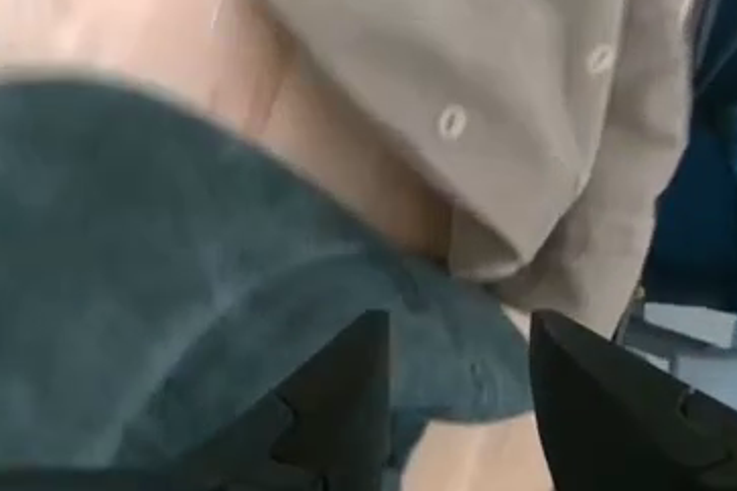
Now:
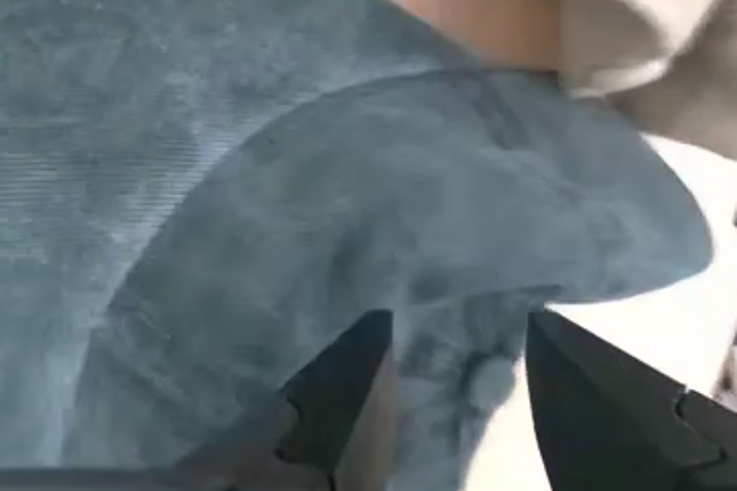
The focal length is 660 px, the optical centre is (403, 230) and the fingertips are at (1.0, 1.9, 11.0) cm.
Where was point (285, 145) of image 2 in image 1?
[272, 298]
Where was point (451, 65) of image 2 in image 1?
[379, 250]
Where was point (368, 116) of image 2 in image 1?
[327, 283]
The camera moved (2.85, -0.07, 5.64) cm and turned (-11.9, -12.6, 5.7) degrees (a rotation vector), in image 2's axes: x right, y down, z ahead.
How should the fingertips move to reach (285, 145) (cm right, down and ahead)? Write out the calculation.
Match in image 1: (272, 298)
Lens distortion: small
Without the rotation = (272, 298) rotated by (11.9, 12.6, -5.7) degrees = (420, 165)
Disparity in x = 420 - 285 = 135 px
Pixels from centre = 420 - 403 = 17 px
Depth = (focal length * move right - pixels from centre * move ahead) / disparity = (660 * 2.85 - 17 * 5.64) / 135 = (1881 - 95.88) / 135 = 1785.12 / 135 = 13.2 cm
Right of the camera = (x - centre x) * depth / focal length = (285 - 403) * 13.2 / 660 = -2.4 cm
Down from the camera = (y - centre y) * depth / focal length = (145 - 230) * 13.2 / 660 = -1.7 cm
From the fingertips = (right, down, depth) - fingertips = (-2.4, -1.7, 13.2) - (1.0, 1.9, 11.0) = (-3.4, -3.6, 2.2) cm
Between the fingers? no
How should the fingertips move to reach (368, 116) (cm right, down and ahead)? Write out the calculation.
Match in image 1: (327, 283)
Lens distortion: small
Without the rotation = (327, 283) rotated by (11.9, 12.6, -5.7) degrees = (472, 145)
Disparity in x = 472 - 368 = 104 px
Pixels from centre = 472 - 403 = 69 px
Depth = (focal length * move right - pixels from centre * move ahead) / disparity = (660 * 2.85 - 69 * 5.64) / 104 = (1881 - 389.16) / 104 = 1491.84 / 104 = 14.3 cm
Right of the camera = (x - centre x) * depth / focal length = (368 - 403) * 14.3 / 660 = -0.8 cm
Down from the camera = (y - centre y) * depth / focal length = (116 - 230) * 14.3 / 660 = -2.5 cm
From the fingertips = (right, down, depth) - fingertips = (-0.8, -2.5, 14.3) - (1.0, 1.9, 11.0) = (-1.8, -4.4, 3.3) cm
Between the fingers? no
